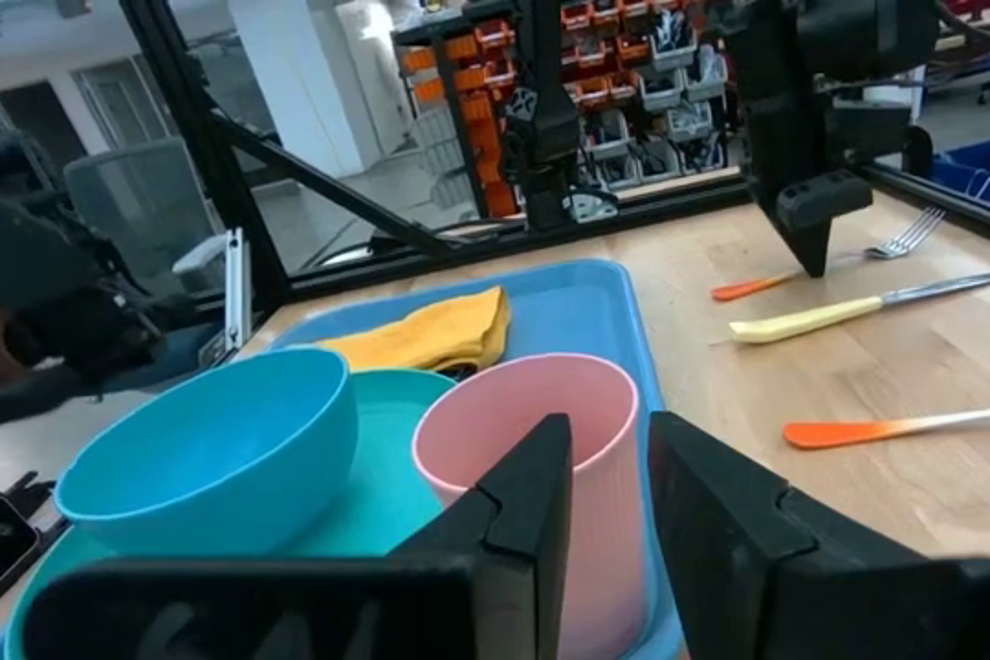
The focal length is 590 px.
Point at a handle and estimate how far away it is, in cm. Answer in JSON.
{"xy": [776, 329], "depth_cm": 40.7}
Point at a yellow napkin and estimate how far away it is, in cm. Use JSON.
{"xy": [450, 336], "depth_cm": 47.1}
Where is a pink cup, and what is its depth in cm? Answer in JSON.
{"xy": [486, 413], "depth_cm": 23.5}
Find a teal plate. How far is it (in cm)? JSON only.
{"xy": [385, 506], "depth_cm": 33.5}
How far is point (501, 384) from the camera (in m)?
0.24
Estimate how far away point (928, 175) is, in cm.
66.3
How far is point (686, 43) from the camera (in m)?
2.00
